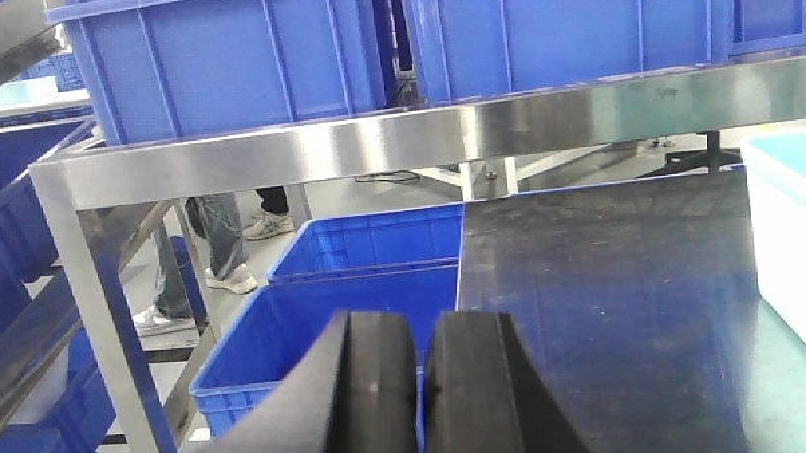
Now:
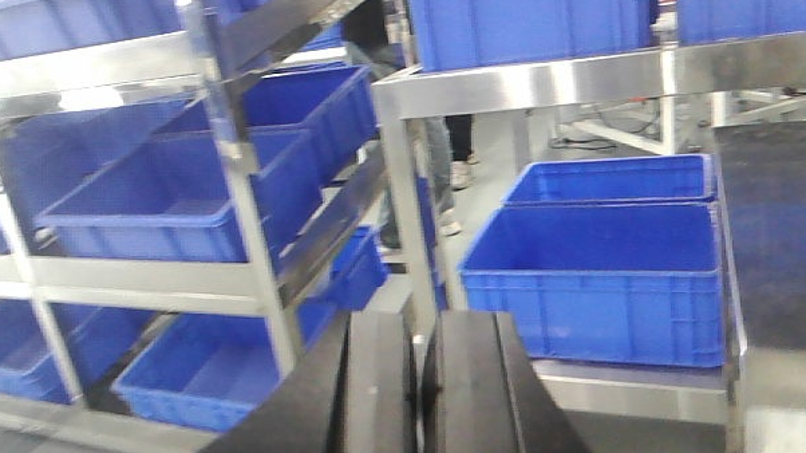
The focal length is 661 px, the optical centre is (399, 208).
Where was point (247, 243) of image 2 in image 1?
out of view
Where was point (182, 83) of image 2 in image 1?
out of view
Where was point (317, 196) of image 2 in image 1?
[17, 295]
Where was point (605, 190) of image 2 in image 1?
[391, 246]
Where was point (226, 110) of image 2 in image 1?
out of view
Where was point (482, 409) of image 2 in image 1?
moved
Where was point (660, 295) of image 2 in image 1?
hidden
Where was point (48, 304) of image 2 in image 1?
out of view
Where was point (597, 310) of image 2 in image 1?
hidden
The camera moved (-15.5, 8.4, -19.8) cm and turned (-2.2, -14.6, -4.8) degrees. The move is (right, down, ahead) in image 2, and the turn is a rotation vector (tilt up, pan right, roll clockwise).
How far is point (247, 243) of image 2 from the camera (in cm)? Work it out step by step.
Match in image 1: out of view, so can't triangulate
Depth by eye ≈ 114.3 cm
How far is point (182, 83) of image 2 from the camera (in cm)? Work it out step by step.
Match in image 1: out of view, so can't triangulate
Depth by eye ≈ 108.3 cm
